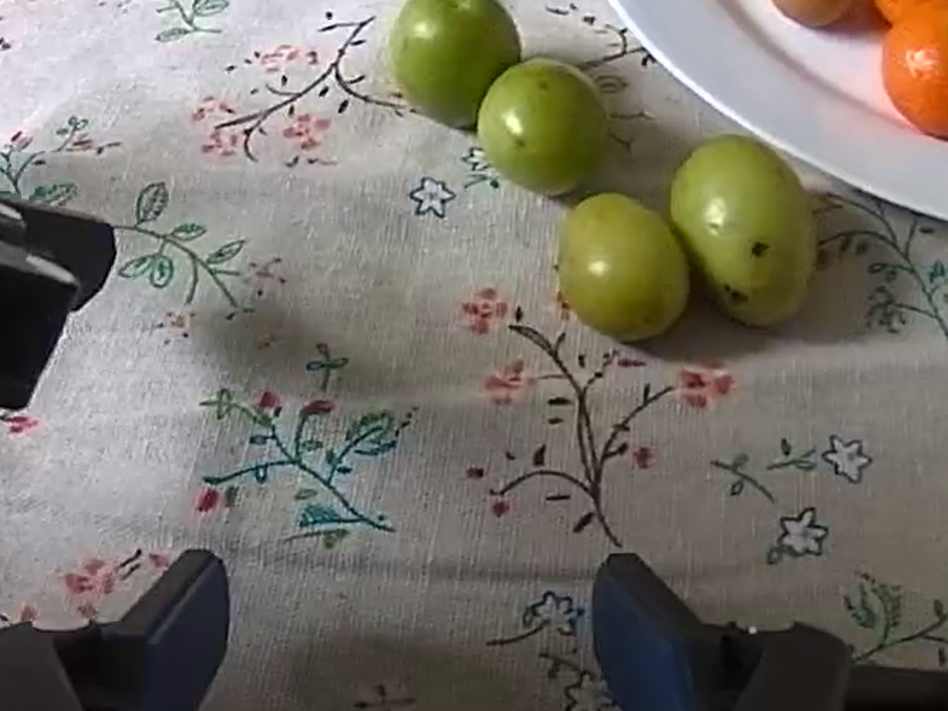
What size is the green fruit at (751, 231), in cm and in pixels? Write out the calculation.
Physical size: about 3.7 cm
Opposite edges: (704, 145), (795, 310)
Size in pixels = sqrt((795 - 704)^2 + (310 - 145)^2) = 188 px
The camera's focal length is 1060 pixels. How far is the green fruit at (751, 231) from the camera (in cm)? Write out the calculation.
Depth = focal length * physical size / size in pixels = 1060 * 3.7 / 188 = 20.9 cm
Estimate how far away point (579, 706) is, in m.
0.16
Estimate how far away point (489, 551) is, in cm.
17.9
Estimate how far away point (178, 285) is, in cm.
22.2
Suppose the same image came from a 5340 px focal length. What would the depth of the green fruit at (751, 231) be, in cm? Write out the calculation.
Depth = focal length * physical size / size in pixels = 5340 * 3.7 / 188 = 105.1 cm
